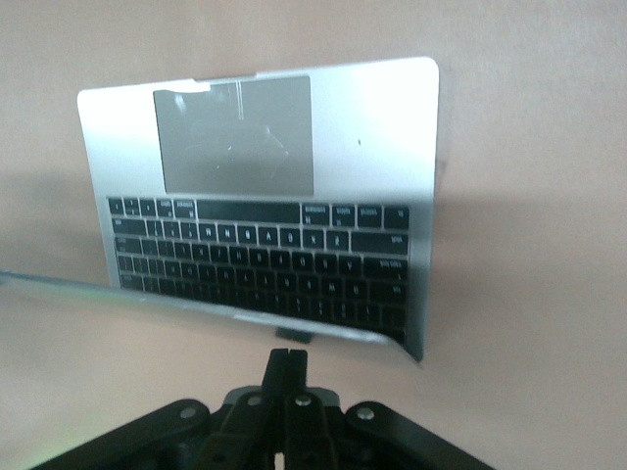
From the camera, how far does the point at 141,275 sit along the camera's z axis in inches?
13.99

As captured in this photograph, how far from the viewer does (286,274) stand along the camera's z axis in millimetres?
297

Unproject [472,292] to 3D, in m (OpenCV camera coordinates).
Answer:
(0.110, 0.039, 0.264)

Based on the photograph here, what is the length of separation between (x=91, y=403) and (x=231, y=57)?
1.395 ft

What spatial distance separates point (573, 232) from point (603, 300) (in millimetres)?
48

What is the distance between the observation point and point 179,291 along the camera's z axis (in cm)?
34.1

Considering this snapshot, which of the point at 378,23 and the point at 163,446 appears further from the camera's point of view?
the point at 378,23

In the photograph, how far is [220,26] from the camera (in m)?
0.278

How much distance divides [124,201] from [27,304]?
0.227m

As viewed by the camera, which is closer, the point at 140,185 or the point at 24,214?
the point at 140,185

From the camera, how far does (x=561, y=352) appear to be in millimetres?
254

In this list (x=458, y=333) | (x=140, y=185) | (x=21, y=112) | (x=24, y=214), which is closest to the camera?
(x=458, y=333)

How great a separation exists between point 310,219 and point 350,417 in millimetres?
183

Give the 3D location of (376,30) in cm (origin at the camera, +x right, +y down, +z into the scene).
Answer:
(3.9, -13.3, 24.4)

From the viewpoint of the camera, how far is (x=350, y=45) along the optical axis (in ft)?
0.824

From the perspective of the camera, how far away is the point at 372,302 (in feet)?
0.915

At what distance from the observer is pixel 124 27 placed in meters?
0.305

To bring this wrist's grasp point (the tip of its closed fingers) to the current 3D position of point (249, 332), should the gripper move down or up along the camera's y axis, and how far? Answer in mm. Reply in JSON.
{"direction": "down", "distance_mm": 26}

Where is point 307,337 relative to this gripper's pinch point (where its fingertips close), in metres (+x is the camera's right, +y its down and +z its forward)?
(0.003, 0.024, 0.152)

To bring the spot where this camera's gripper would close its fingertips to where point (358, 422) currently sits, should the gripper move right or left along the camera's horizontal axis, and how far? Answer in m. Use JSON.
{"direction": "right", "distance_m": 0.023}

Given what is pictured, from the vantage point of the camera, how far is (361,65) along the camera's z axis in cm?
24.2

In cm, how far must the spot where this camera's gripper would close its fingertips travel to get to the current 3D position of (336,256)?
12.7

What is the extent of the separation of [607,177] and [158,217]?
32.9cm

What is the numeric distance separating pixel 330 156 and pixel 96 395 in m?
0.401

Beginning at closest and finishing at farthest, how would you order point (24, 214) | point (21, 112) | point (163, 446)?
point (163, 446) → point (21, 112) → point (24, 214)

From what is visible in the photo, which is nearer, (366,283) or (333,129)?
(333,129)

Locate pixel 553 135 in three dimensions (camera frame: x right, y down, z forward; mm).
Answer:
(142, -61, 226)
